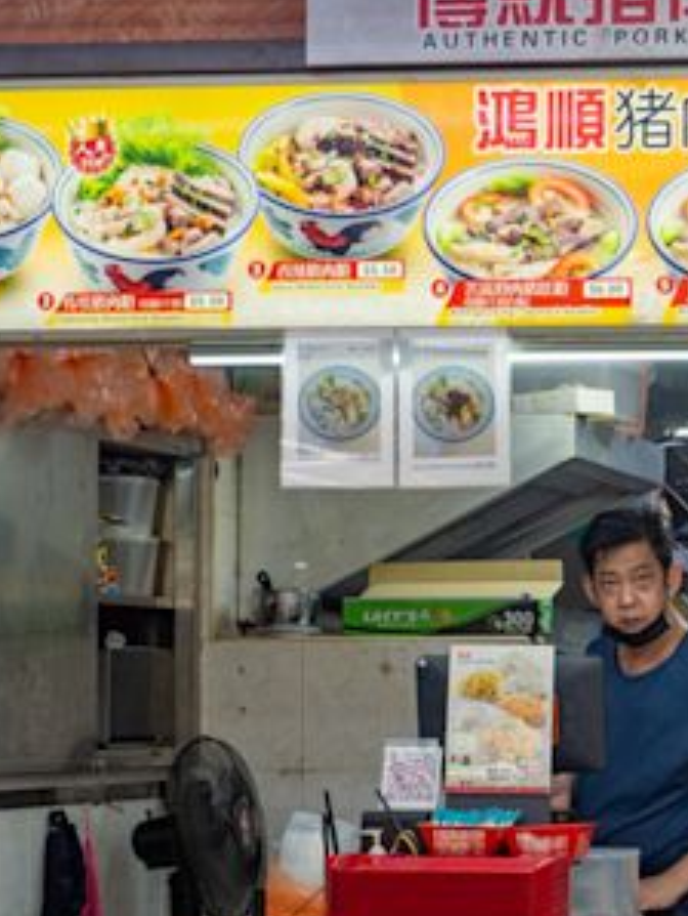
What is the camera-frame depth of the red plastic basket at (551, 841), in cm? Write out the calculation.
Edge pixels: (510, 836), (591, 843)
True span across the view ~ 15.8 cm
Apparent span = sqrt((591 - 510)**2 + (843 - 836)**2) = 81 px
Focal length ~ 2630 px
Depth = focal length * true span / apparent span = 2630 * 15.8 / 81 = 513.0 cm
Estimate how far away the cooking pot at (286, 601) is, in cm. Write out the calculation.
Edge pixels: (257, 600), (318, 600)
True span across the view ~ 21.2 cm
Apparent span = 318 - 257 = 61 px
Depth = focal length * true span / apparent span = 2630 * 21.2 / 61 = 914.0 cm
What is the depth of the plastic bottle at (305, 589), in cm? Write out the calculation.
Edge pixels: (300, 559), (311, 628)
True span across the view ~ 24.2 cm
Apparent span = sqrt((311 - 300)**2 + (628 - 559)**2) = 70 px
Depth = focal length * true span / apparent span = 2630 * 24.2 / 70 = 909.2 cm
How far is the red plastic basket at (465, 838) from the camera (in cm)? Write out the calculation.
Edge pixels: (420, 838), (508, 841)
True span across the view ~ 16.8 cm
Apparent span = sqrt((508 - 420)**2 + (841 - 838)**2) = 88 px
Depth = focal length * true span / apparent span = 2630 * 16.8 / 88 = 502.1 cm
